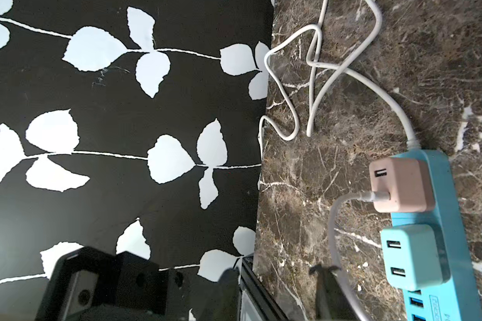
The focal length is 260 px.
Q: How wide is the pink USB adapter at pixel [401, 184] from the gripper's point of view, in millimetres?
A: 49 millimetres
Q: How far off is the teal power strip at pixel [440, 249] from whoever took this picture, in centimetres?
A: 20.9 centimetres
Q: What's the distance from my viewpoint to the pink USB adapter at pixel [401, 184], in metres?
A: 0.203 metres
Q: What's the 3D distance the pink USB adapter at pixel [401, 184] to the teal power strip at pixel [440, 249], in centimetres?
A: 6.1 centimetres
